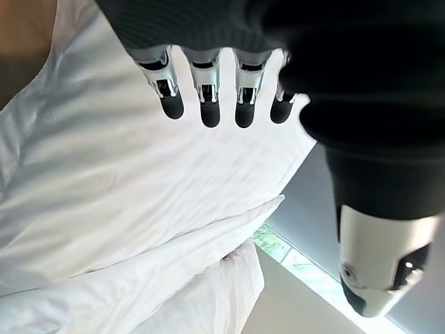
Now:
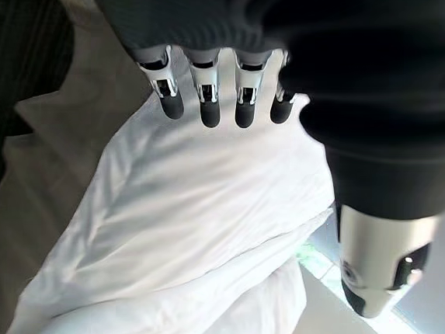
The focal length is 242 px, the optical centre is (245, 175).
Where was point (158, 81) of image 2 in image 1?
on the gripper
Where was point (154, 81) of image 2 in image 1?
on the gripper
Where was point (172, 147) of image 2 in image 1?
[62, 122]
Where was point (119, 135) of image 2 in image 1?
[6, 114]
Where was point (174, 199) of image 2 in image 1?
[72, 177]
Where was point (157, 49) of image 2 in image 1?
on the gripper
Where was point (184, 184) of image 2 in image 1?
[81, 160]
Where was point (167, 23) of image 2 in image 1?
on the gripper
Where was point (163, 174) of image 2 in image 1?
[56, 151]
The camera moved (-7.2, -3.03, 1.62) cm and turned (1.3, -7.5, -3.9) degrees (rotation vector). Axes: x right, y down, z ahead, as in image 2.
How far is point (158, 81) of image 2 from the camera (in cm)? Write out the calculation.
Same point in image 1: it moves with the camera, so can't triangulate
Depth by eye ~ 13.5 cm
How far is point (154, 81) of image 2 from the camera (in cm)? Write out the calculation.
Same point in image 1: it moves with the camera, so can't triangulate
Depth by eye ~ 13.5 cm
